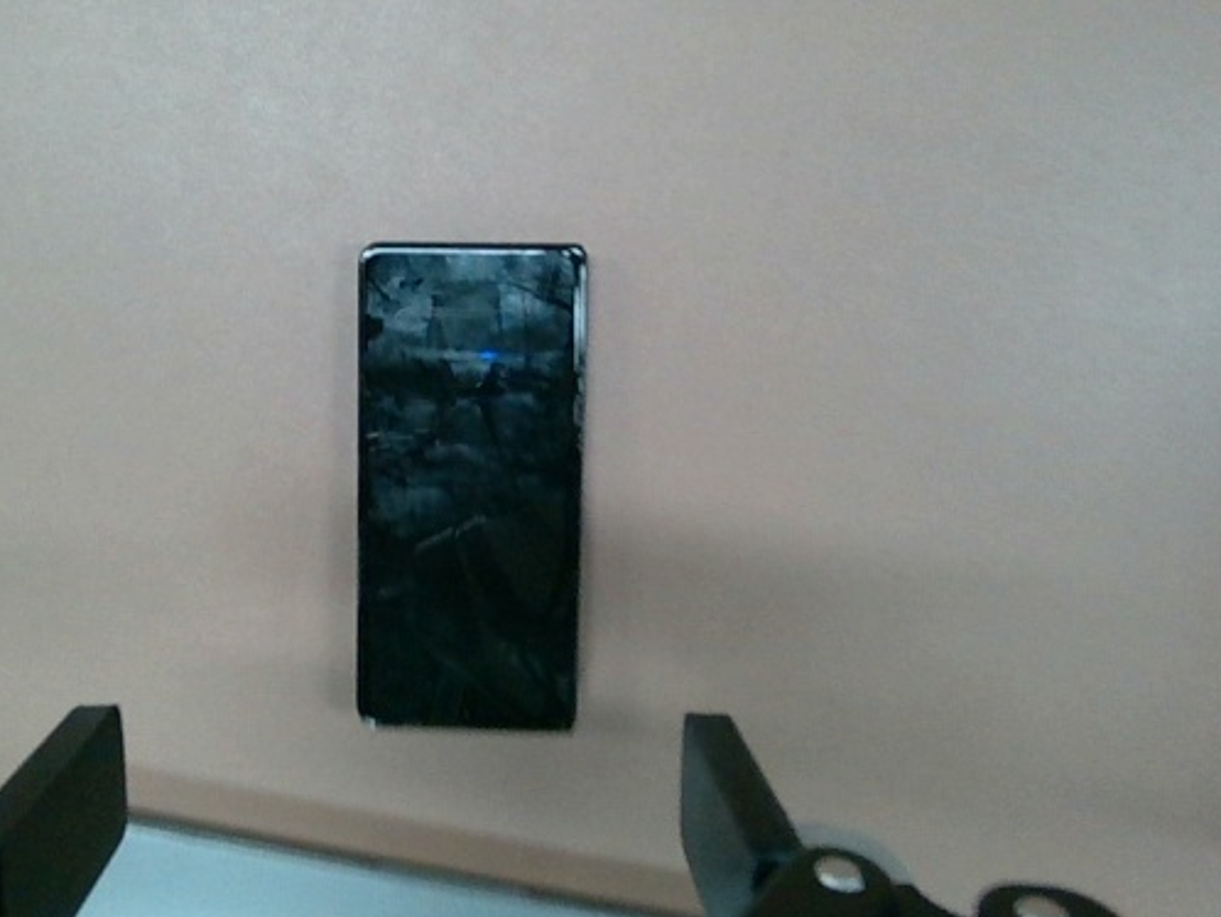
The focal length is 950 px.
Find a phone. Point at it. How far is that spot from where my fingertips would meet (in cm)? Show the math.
Where the fingertips would meet: pixel (412, 736), depth ≈ 16.4 cm
Phone: pixel (471, 327), depth ≈ 29.3 cm
Forward = object depth - fingertip depth = 29.3 - 16.4 = 12.9 cm
Right of the fingertips ≈ 1.0 cm
Down from the fingertips ≈ -7.9 cm
Straight-line distance = sqrt(forward^2 + right^2 + down^2) = sqrt(12.9^2 + 1.0^2 + (-7.9)^2) = 15.2 cm
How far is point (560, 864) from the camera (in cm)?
32.1
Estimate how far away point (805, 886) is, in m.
0.10
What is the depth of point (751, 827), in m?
0.12
